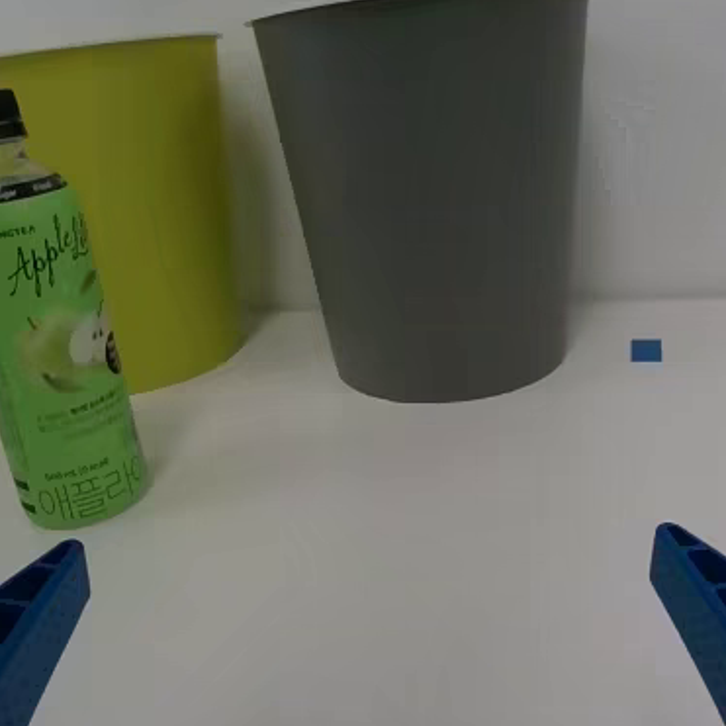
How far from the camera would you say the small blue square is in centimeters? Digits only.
50

